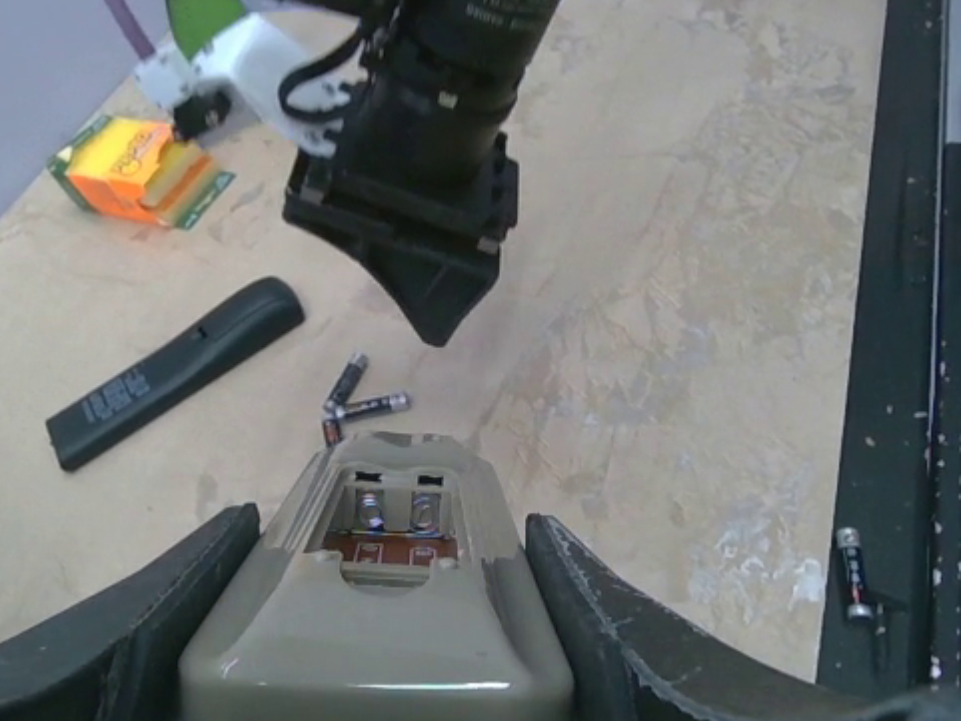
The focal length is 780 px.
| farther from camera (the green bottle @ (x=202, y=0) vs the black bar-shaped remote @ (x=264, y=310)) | the green bottle |
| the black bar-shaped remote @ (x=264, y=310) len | 180 millimetres |
